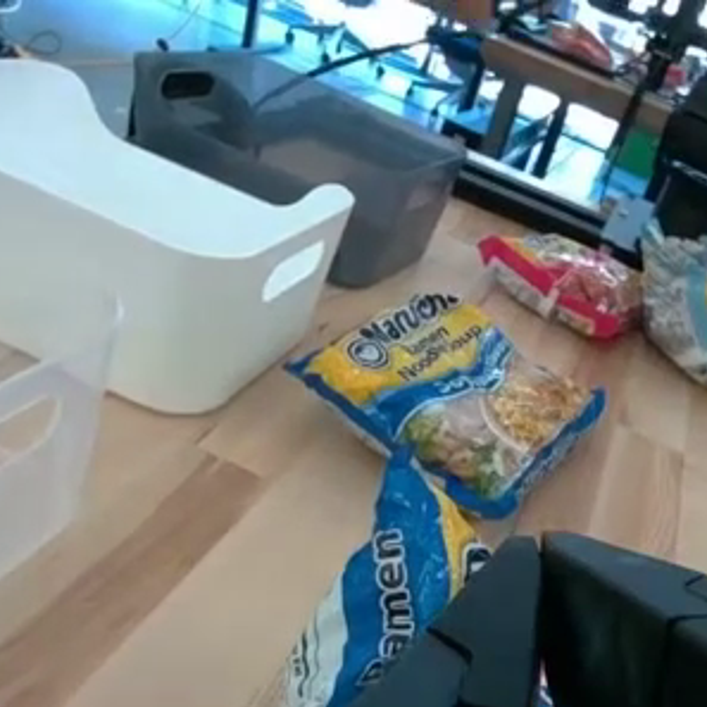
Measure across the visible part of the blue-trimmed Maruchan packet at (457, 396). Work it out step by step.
True size ≈ 11.5 cm
Edges: (358, 328), (555, 465)
Apparent size = √((555 - 358)² + (465 - 328)²) = 240 px
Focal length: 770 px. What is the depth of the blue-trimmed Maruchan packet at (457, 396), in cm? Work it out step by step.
Distance from the camera = focal length · true size / apparent size = 770 · 11.5 / 240 = 36.9 cm
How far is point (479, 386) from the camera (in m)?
0.375
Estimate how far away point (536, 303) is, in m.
0.557
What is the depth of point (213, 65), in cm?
56.8
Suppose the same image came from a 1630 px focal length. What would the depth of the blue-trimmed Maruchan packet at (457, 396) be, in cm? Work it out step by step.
Distance from the camera = focal length · true size / apparent size = 1630 · 11.5 / 240 = 78.1 cm
